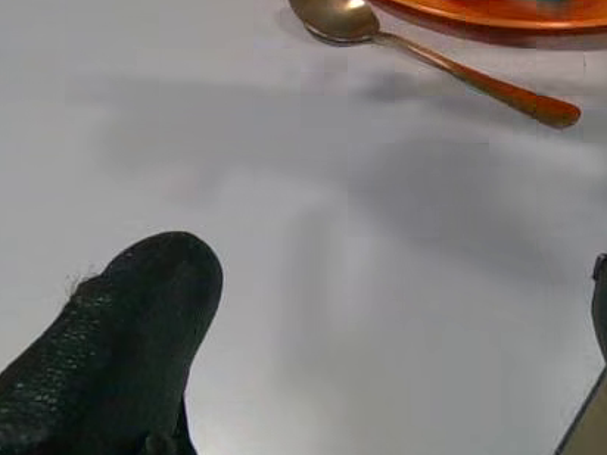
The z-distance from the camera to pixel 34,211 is 306 mm.
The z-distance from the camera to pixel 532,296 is 223 mm.
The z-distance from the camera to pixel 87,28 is 417 mm.
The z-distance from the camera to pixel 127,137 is 331 mm.
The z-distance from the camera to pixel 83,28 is 418 mm.
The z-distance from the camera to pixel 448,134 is 287 mm.
